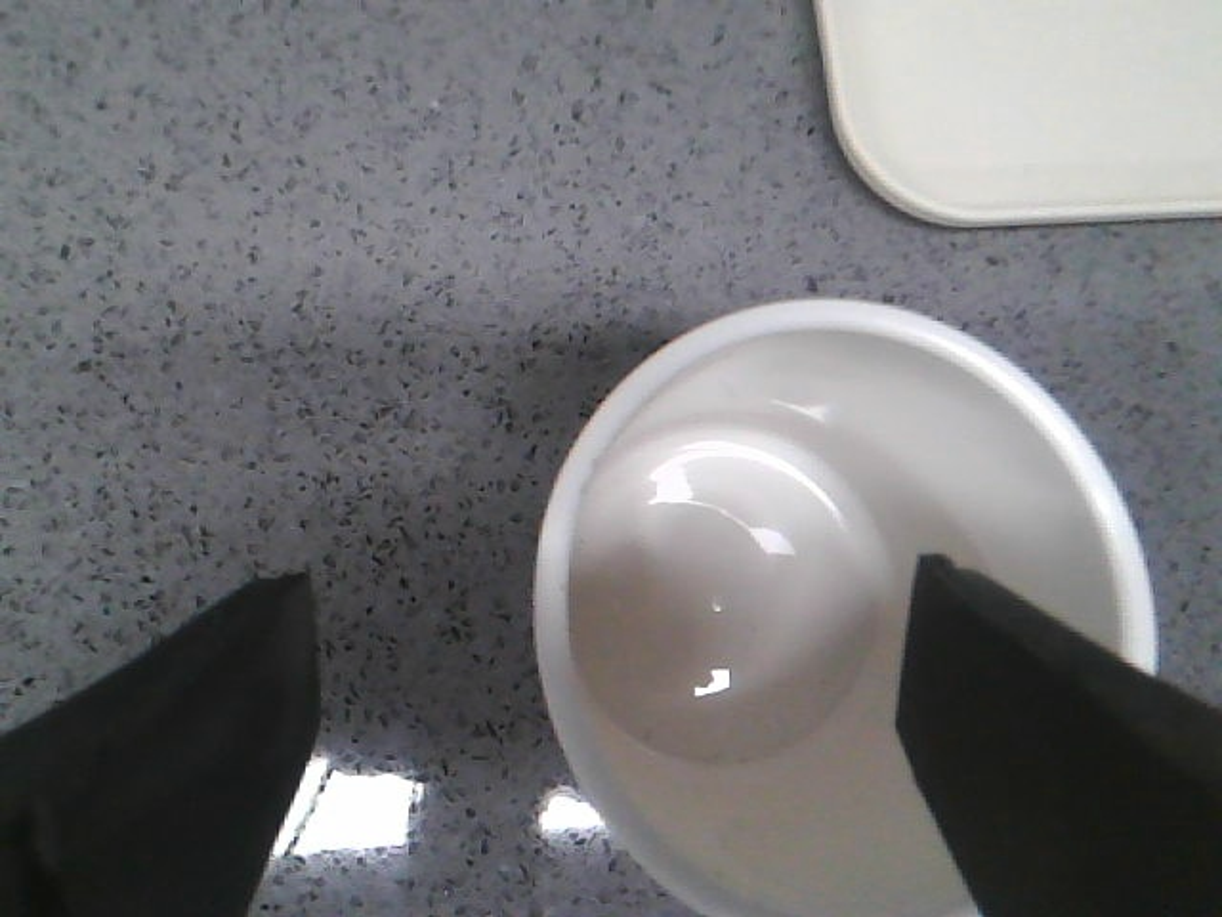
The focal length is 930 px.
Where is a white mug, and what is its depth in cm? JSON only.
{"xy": [842, 591], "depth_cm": 22.5}
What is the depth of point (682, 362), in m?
0.14
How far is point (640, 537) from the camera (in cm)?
22.2
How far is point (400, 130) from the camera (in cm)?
23.4
